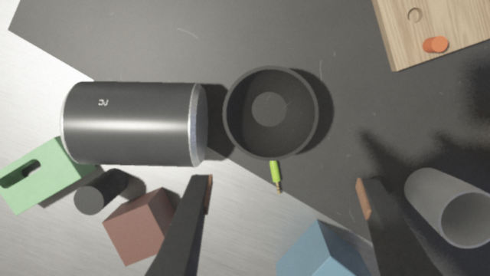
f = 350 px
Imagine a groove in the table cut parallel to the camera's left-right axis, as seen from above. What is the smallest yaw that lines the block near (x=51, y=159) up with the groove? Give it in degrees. 30
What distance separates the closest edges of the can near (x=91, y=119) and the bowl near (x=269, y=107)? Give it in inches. 0.7
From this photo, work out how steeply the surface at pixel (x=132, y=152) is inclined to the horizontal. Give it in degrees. 31
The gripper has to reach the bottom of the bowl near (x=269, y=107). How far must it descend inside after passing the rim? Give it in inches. 1.6
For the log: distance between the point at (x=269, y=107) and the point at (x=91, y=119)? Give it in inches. 6.2
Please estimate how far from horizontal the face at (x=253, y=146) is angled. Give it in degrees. 69
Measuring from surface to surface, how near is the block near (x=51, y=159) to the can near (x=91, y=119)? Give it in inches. 0.6
